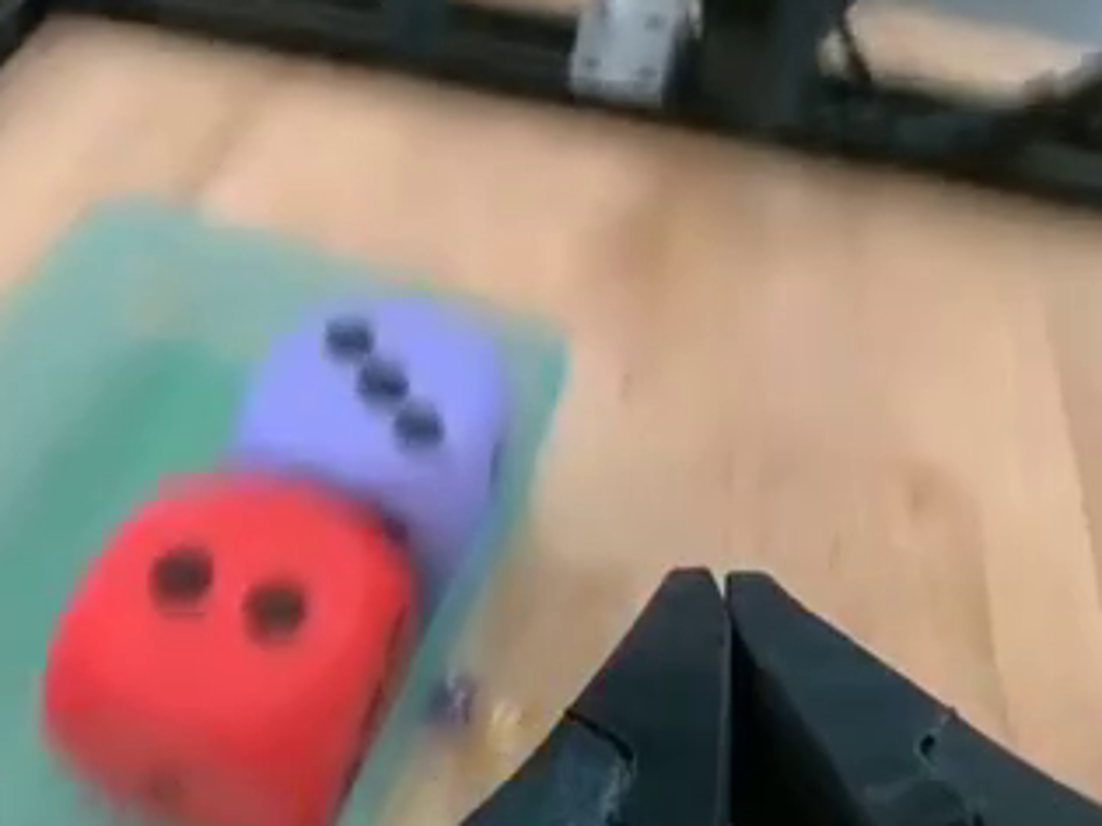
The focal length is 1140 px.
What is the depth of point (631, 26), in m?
0.60
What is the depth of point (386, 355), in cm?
36.2
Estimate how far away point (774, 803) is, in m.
0.08
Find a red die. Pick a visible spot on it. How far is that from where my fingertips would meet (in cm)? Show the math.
Where the fingertips would meet: at (719, 614), depth ≈ 11.0 cm
Red die: at (222, 666), depth ≈ 28.4 cm
Ahead = object depth - fingertip depth = 28.4 - 11.0 = 17.4 cm
Right of the fingertips ≈ -10.9 cm
Down from the fingertips ≈ 4.4 cm
Total distance = √(ahead² + right² + down²) = √(17.4² + (-10.9)² + 4.4²) = 21.0 cm
